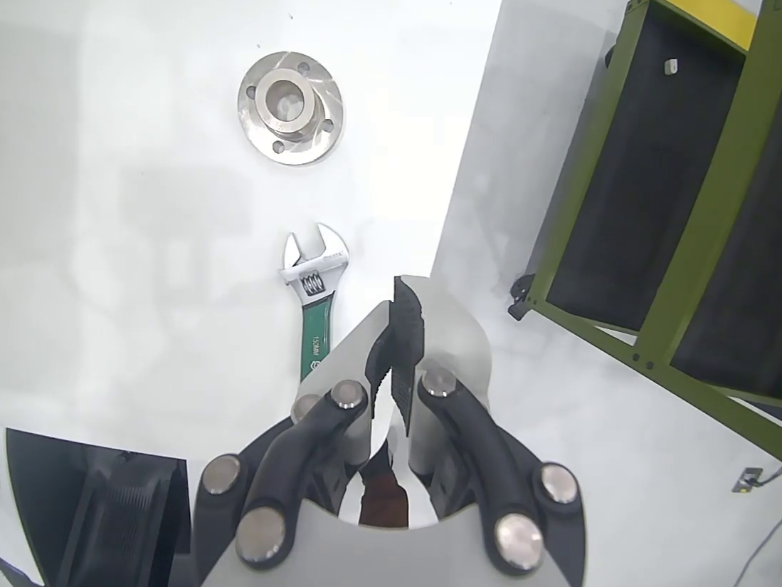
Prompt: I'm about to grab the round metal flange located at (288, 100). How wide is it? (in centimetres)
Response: ~5.5 cm

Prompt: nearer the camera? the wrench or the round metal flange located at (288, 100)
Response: the round metal flange

